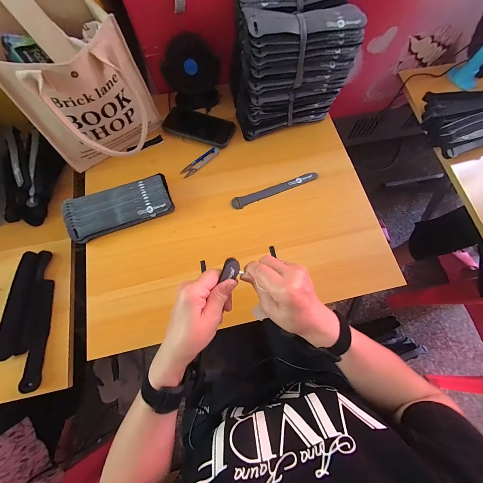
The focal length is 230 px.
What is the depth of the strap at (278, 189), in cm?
49.5
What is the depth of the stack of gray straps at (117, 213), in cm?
47.1
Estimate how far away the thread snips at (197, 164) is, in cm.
52.1
